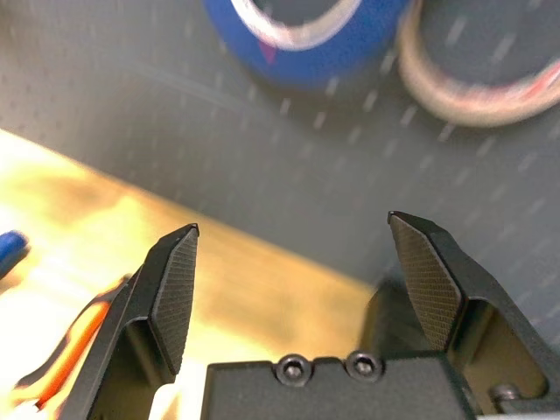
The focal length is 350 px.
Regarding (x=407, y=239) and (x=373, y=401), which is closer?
(x=373, y=401)

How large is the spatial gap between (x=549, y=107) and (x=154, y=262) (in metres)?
0.257

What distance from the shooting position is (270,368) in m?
0.063

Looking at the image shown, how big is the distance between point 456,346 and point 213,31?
256mm

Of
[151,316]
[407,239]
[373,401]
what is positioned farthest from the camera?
[407,239]

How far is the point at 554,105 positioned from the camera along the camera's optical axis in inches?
8.55

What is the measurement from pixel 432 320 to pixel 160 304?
2.87 inches

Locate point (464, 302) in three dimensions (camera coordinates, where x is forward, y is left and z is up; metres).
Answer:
(0.079, -0.044, -0.021)

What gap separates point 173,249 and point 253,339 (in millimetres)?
206

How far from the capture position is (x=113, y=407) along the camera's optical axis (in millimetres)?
68

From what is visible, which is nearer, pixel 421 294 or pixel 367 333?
pixel 421 294

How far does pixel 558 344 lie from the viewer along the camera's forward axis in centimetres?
34.5

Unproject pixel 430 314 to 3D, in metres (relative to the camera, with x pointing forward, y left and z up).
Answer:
(0.096, -0.044, -0.030)

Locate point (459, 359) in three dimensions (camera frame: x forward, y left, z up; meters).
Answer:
(0.087, -0.047, -0.038)

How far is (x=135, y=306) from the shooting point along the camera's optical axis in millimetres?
82

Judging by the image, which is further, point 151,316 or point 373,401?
point 151,316

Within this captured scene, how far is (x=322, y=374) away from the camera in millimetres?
62

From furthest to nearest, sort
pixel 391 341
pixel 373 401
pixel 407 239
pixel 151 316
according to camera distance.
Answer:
pixel 391 341 > pixel 407 239 > pixel 151 316 > pixel 373 401

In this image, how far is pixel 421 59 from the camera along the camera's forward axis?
21.1cm

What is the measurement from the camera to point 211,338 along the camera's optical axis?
27.6 centimetres

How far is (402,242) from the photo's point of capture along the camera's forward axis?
12.2 cm

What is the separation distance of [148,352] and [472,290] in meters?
0.079
